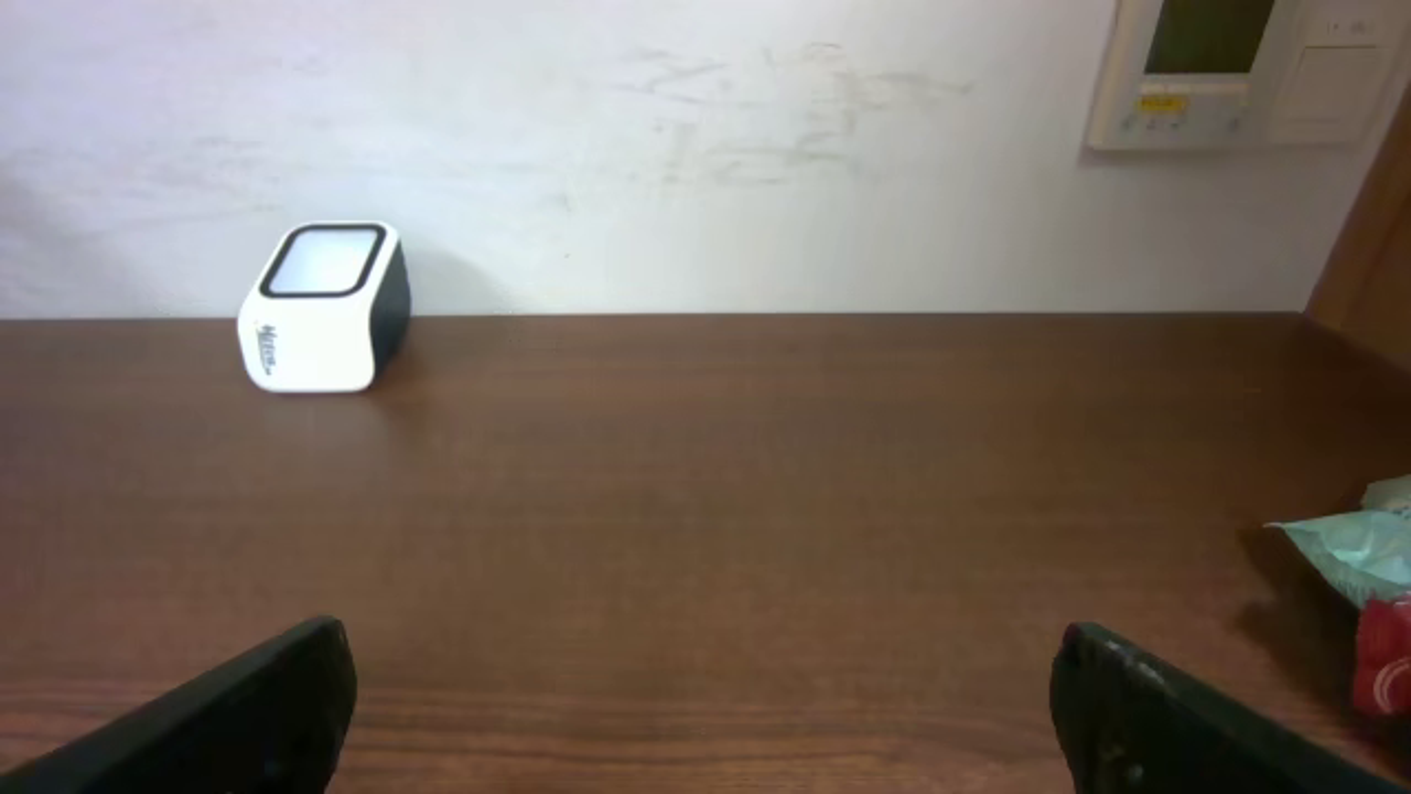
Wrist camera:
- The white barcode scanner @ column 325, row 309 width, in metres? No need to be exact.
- 0.12 m
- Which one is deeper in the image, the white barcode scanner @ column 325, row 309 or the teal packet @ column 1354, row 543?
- The white barcode scanner
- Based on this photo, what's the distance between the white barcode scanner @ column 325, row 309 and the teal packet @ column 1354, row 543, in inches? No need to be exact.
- 23 in
